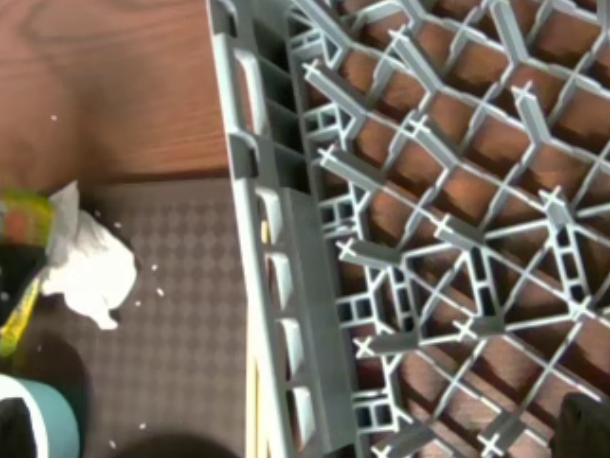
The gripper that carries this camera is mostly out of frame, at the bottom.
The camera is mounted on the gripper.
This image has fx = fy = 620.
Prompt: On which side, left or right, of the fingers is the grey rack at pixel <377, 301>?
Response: right

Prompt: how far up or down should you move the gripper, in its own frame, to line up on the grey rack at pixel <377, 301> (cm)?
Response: down 14 cm

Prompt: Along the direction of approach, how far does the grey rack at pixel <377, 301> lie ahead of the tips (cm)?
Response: ~26 cm

